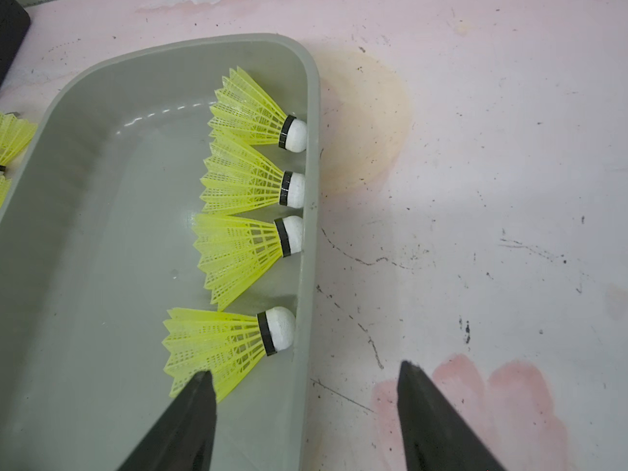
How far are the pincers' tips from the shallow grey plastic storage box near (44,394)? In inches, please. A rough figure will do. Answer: 11 inches
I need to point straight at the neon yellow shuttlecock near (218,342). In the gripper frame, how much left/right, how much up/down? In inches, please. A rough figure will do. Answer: left: 2 inches, down: 3 inches
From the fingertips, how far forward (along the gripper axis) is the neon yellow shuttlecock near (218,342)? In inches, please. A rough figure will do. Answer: 3 inches
